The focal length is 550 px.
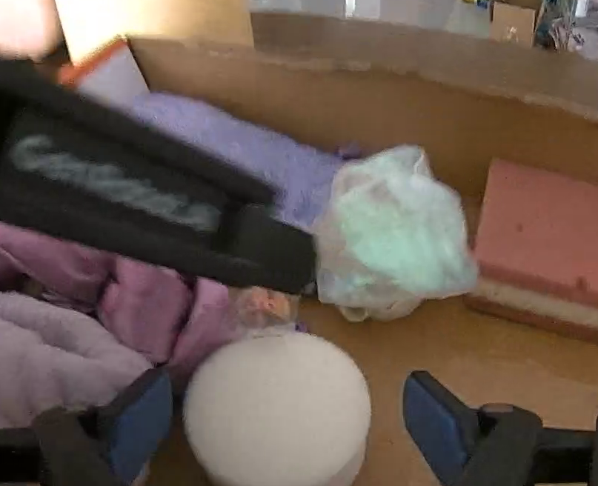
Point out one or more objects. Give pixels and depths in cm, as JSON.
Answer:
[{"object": "white round sponge", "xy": [277, 432], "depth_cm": 16.1}]

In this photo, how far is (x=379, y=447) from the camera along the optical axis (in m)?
0.193

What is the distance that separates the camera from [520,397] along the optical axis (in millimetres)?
203

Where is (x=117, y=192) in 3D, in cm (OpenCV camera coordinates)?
(-2.8, -0.8, 8.3)

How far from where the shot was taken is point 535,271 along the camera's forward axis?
8.23 inches

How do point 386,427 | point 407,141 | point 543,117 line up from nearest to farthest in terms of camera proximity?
1. point 386,427
2. point 543,117
3. point 407,141

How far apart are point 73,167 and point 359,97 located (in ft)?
0.707

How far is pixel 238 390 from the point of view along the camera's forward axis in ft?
0.560

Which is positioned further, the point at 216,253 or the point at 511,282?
the point at 511,282

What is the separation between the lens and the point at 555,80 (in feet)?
1.232

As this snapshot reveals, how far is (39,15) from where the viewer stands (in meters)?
0.397

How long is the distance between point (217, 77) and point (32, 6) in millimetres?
226

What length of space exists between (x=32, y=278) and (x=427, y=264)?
0.147 metres

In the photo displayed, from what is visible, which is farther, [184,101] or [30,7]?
[30,7]

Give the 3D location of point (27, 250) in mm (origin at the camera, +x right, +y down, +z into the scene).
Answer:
(-102, 2, 190)

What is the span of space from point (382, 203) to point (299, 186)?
0.197 ft

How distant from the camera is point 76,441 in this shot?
0.258ft

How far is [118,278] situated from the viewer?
0.192 metres
